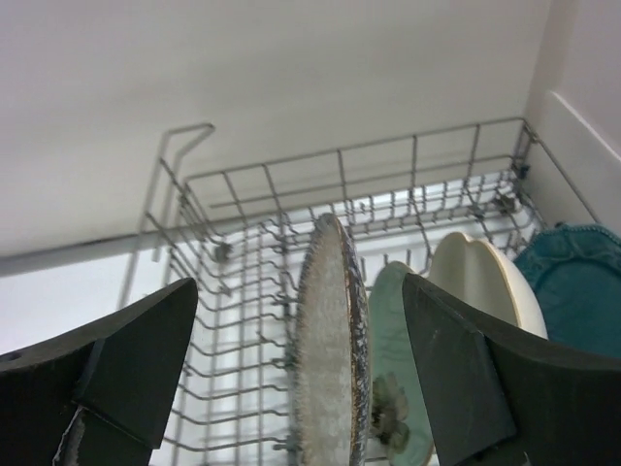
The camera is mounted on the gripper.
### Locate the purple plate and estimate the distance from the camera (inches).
This image doesn't seem to have a purple plate in it.

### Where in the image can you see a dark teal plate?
column 572, row 292

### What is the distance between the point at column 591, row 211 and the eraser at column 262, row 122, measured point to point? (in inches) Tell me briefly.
I don't see an eraser.

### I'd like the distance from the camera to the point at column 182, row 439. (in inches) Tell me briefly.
Maybe 19.4 in.

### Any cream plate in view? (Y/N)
Y

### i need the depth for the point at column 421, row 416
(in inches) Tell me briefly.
Approximately 13.6 in.

